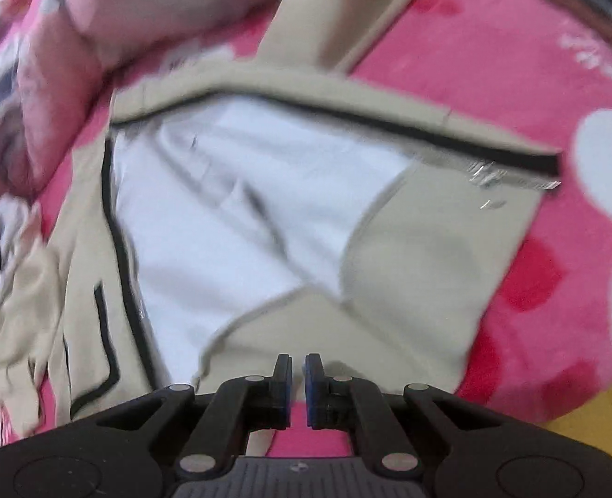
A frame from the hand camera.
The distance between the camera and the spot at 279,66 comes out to 28.5 centimetres.
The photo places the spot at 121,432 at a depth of 5.7 centimetres.
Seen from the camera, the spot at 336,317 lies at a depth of 20.7 centimetres.
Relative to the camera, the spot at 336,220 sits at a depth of 22.9 centimetres.
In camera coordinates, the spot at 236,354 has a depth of 22.6 centimetres.
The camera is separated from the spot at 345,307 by 21.2 centimetres.
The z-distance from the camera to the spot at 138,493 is 4.1 centimetres.
